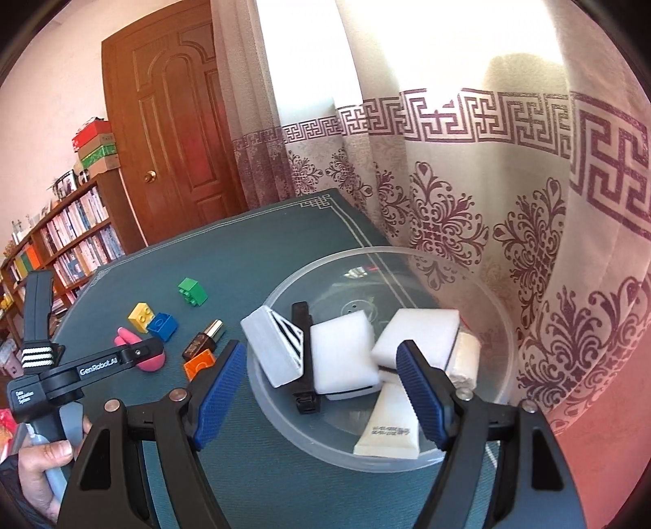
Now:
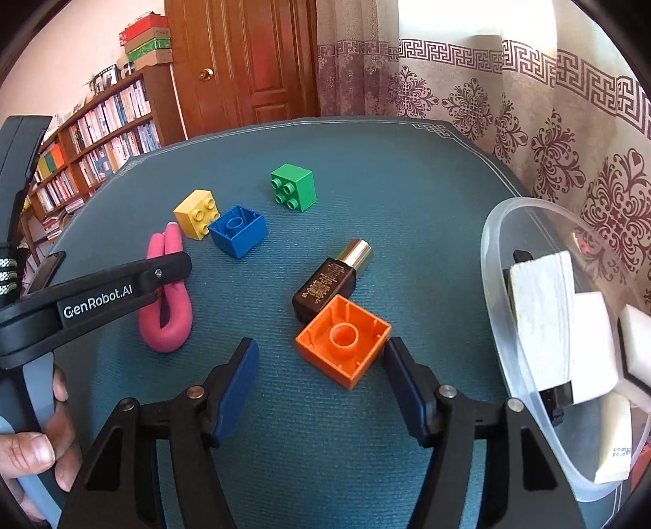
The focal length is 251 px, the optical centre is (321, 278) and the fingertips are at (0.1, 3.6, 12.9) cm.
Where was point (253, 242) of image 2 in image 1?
[171, 331]
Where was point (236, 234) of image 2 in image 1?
[160, 329]
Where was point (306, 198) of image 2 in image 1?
[199, 297]
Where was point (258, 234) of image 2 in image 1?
[172, 326]
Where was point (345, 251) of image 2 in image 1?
[209, 327]
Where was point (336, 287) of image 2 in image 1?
[199, 346]
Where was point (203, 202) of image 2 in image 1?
[143, 311]
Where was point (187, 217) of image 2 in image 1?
[136, 321]
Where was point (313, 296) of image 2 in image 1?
[189, 352]
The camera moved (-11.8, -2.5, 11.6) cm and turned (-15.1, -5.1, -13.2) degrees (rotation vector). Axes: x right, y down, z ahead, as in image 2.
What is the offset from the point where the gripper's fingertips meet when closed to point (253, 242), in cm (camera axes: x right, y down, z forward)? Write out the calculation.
Same point in image 1: (171, 331)
Lens distortion: too large to triangulate
Estimated depth ~ 17.8 cm
Right of the camera ~ -5.0 cm
Down from the camera ~ -2.6 cm
From the fingertips = (right, down, depth) - fingertips = (-5.0, -2.6, 17.8) - (0.1, 3.6, 12.9) = (-5.1, -6.2, 4.9) cm
Between the fingers? no
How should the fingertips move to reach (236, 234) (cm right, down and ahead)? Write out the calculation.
Same point in image 1: (160, 329)
Lens distortion: too large to triangulate
Estimated depth ~ 16.2 cm
Right of the camera ~ -5.8 cm
Down from the camera ~ -2.9 cm
From the fingertips = (right, down, depth) - fingertips = (-5.8, -2.9, 16.2) - (0.1, 3.6, 12.9) = (-5.9, -6.5, 3.3) cm
Between the fingers? no
